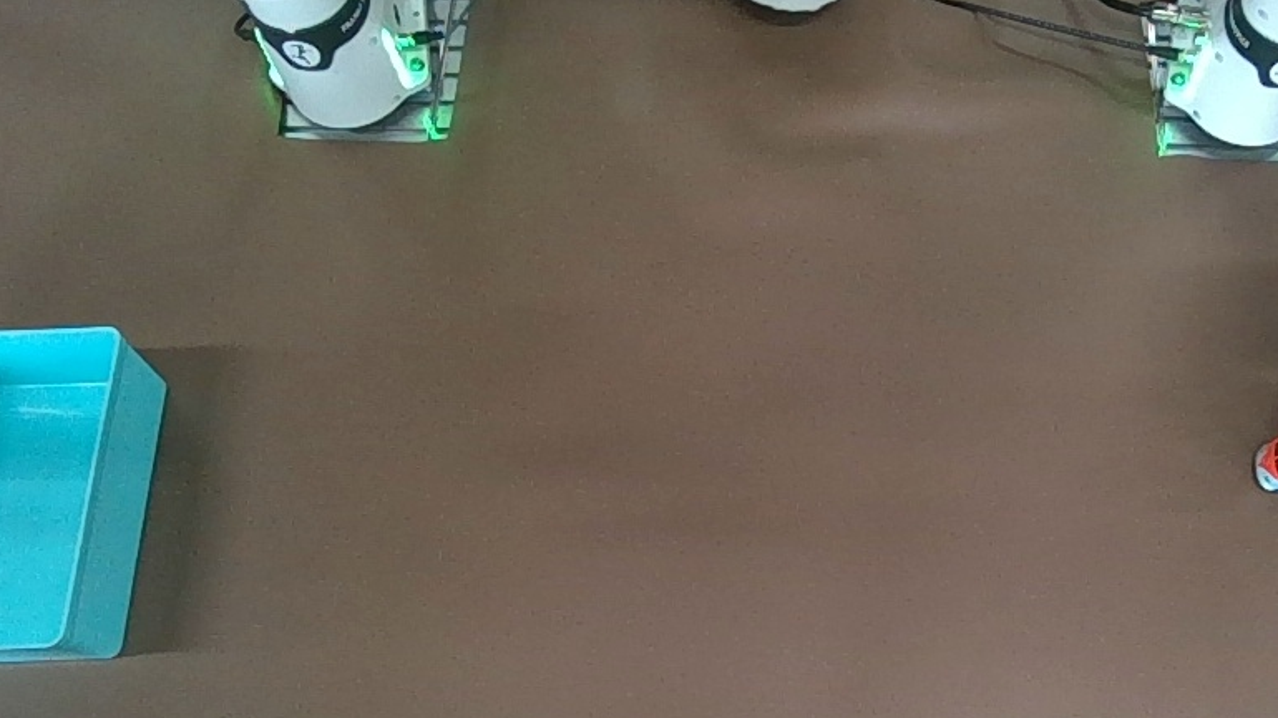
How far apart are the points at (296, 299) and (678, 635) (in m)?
0.571
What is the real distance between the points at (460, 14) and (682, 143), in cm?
33.2
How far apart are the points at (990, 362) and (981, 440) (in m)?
0.093
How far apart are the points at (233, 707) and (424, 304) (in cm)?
46.0
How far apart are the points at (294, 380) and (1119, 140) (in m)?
0.956
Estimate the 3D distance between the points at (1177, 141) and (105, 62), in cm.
126.7
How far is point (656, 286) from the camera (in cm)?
119.1
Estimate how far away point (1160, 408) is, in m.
1.141
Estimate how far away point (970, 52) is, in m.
1.271
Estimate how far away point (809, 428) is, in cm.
113.7
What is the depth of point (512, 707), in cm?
104.2
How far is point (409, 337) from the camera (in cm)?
117.3
